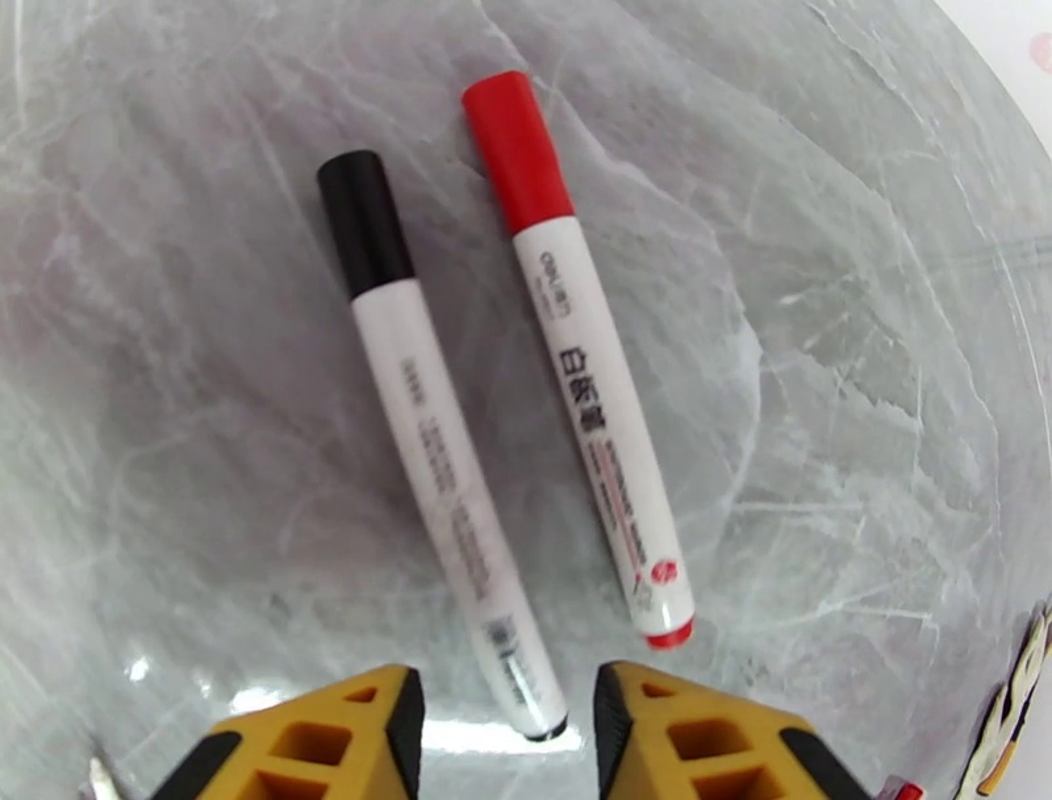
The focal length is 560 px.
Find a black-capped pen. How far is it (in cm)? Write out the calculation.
Pixel: (442, 487)
Opposite edges: (402, 461), (469, 438)
Span in the image = √((469 − 402)² + (461 − 438)²) = 71 px
True span ≈ 1.4 cm
Distance = focal length × true span ÷ span in the image = 560 × 1.4 ÷ 71 = 11.0 cm
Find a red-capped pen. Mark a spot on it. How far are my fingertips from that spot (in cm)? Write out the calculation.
Where the fingertips would meet: pixel (527, 684), depth ≈ 9.0 cm
Red-capped pen: pixel (600, 409), depth ≈ 11.8 cm
Ahead = object depth − fingertip depth = 11.8 − 9.0 = 2.8 cm
Right of the fingertips ≈ 1.6 cm
Down from the fingertips ≈ -4.9 cm
Distance = √(ahead² + right² + down²) = √(2.8² + 1.6² + (-4.9)²) = 5.9 cm
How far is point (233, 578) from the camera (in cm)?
11.2
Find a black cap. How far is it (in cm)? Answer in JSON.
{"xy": [364, 219], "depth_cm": 10.4}
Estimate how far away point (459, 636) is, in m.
0.13
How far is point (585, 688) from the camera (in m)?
0.14
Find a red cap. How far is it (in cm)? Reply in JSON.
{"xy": [516, 145], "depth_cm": 11.1}
